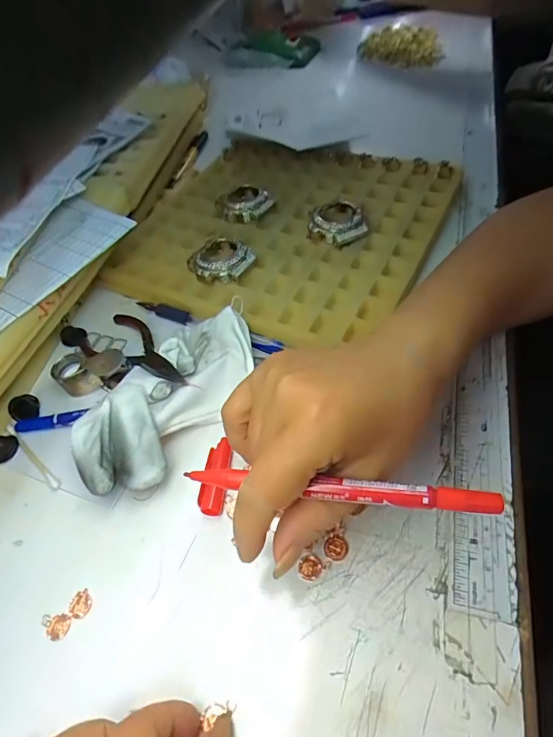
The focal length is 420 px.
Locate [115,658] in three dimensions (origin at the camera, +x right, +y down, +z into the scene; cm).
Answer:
(-7.7, 13.9, 20.4)

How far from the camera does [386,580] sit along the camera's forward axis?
0.697 feet

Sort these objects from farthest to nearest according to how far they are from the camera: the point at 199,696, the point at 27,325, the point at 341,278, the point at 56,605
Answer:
the point at 341,278 → the point at 27,325 → the point at 56,605 → the point at 199,696

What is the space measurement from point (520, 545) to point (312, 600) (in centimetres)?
10.9

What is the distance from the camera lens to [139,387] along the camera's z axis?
27.0cm

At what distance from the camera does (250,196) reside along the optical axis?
0.414 meters

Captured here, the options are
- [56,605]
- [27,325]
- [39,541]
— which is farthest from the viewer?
[27,325]

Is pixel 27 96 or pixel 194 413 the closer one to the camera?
pixel 194 413

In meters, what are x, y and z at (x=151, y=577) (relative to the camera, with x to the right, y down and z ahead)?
(-0.066, 0.111, 0.227)

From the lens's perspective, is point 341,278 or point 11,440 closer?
point 11,440

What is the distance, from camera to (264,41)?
672 millimetres

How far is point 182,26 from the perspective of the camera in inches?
26.08

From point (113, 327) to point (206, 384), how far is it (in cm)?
12.3

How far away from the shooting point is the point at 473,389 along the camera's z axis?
0.898 feet

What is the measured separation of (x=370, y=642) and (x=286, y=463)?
102 mm

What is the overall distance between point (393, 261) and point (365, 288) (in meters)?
0.037

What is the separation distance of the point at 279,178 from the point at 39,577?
0.397m

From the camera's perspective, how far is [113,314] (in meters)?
0.356

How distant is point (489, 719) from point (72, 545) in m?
0.219

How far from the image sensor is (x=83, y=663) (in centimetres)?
20.4

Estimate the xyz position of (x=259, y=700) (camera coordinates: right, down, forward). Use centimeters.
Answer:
(-0.7, 14.7, 18.8)

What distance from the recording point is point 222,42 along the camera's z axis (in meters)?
0.702

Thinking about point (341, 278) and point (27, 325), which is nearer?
point (27, 325)
